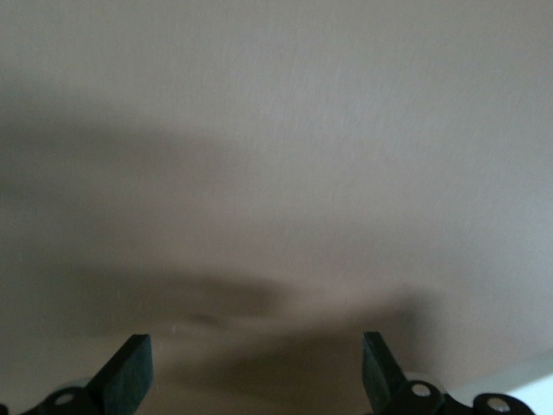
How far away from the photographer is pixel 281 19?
15.9cm

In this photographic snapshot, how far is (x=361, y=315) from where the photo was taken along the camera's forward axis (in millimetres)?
206

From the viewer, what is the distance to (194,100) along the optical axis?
0.159 metres

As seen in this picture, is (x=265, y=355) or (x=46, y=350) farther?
(x=265, y=355)

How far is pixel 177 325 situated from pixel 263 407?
0.074 metres

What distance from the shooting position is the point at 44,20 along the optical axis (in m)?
0.140

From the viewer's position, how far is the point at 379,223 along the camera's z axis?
0.194m

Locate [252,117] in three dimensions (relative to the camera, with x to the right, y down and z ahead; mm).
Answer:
(-11, -42, 166)

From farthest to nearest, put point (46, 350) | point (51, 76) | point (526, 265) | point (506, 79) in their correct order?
1. point (526, 265)
2. point (506, 79)
3. point (46, 350)
4. point (51, 76)

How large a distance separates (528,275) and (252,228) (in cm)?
18.5

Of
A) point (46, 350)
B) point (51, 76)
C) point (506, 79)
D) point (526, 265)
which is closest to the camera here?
point (51, 76)

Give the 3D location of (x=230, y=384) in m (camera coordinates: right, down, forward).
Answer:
(-0.025, 0.098, 0.197)

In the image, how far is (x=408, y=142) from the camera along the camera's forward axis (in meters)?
0.186

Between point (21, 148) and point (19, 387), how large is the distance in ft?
0.374

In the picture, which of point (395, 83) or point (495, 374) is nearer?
point (395, 83)

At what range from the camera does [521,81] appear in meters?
0.193

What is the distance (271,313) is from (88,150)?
0.119m

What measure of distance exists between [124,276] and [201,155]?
0.224ft

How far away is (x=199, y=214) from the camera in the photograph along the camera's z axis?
171 millimetres

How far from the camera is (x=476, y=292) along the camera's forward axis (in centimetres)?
22.1

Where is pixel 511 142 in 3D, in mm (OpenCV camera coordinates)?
(135, -37, 201)

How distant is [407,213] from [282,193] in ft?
0.239
